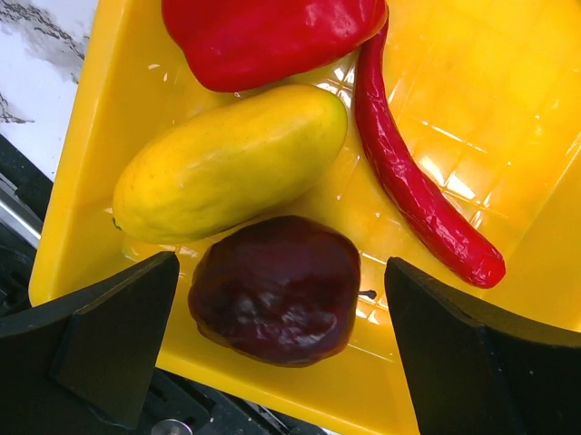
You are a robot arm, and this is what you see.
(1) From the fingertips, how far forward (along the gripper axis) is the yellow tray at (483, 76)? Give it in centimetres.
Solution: 9.8 cm.
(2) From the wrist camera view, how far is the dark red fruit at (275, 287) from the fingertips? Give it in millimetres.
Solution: 9 mm.
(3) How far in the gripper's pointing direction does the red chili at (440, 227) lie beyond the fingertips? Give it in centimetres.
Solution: 3.3 cm.
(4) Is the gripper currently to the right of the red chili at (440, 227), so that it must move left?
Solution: No.
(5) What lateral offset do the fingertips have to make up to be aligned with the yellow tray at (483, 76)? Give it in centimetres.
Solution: Right 10.8 cm.
